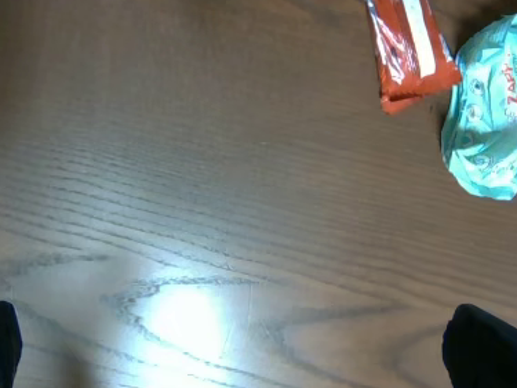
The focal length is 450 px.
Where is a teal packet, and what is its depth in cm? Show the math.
Pixel: (497, 105)
Edges: (477, 195), (515, 14)
Span in pixels = √((515 - 477)² + (195 - 14)²) = 185 px
True span ≈ 11.7 cm
Depth = focal length × true span / span in pixels = 450 × 11.7 / 185 = 28.5 cm
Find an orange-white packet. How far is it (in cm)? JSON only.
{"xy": [417, 65], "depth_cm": 27.3}
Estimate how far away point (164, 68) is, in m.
0.289
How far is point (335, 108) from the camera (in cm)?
30.4
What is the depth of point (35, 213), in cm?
30.4
